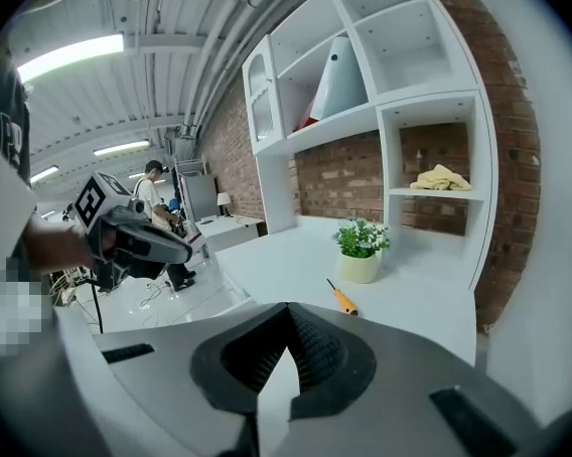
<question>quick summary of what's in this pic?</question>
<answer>A wide-angle gripper view of a white desk with shelves above it, holding a potted plant, an orange-handled tool, a folded yellow cloth and some binders, with a person working further back in the room.</answer>
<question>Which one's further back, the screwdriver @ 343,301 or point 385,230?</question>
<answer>point 385,230</answer>
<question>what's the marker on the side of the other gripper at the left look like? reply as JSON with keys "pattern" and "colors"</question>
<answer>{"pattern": "square fiducial-style marker", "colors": ["black", "white"]}</answer>
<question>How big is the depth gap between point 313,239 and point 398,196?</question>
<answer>13.7 inches</answer>
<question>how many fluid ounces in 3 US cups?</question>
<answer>3 US cups is 24 US fluid ounces.</answer>
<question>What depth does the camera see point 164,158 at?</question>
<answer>152.5 inches</answer>
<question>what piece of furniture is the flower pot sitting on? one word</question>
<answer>Desk</answer>
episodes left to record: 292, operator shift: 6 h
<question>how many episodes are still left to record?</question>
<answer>There are 292 episodes left to record.</answer>
